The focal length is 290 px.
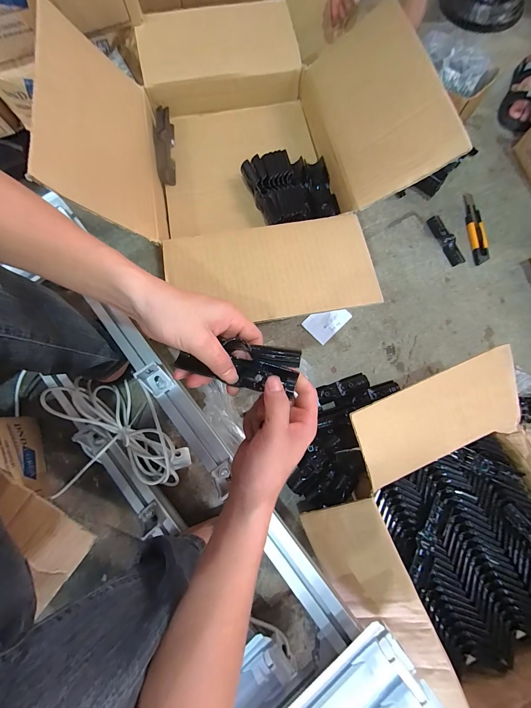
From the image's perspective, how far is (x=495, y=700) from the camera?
41.4 centimetres

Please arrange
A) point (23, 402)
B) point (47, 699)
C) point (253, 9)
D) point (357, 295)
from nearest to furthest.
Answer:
point (47, 699) < point (357, 295) < point (253, 9) < point (23, 402)

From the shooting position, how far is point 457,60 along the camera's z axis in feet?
2.232

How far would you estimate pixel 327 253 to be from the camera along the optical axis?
14.71 inches

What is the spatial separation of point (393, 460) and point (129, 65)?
0.833 meters

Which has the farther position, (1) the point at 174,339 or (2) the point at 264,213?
(2) the point at 264,213

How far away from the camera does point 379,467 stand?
0.415m

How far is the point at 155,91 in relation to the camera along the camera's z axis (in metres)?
0.477

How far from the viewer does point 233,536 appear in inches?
10.27

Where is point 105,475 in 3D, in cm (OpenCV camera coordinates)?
(-31.5, 23.9, 56.6)

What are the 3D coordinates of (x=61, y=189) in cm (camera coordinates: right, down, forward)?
(-20.6, -16.7, 29.0)

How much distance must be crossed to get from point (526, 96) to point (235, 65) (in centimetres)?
78.3

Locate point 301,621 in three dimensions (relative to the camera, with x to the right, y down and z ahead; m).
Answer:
(0.064, 0.474, 0.509)

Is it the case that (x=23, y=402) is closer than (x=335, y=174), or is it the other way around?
(x=335, y=174)

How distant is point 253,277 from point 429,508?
0.473m

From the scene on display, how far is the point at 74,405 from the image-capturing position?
541 millimetres

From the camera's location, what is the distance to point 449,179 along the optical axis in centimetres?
71.3

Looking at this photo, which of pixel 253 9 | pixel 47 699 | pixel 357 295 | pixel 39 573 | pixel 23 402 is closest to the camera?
pixel 47 699

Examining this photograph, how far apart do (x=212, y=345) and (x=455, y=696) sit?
55.5 centimetres

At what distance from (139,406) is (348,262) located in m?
0.484

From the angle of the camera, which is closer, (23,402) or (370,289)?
(370,289)

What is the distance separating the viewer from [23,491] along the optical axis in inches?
17.03

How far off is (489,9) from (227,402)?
1.371 m
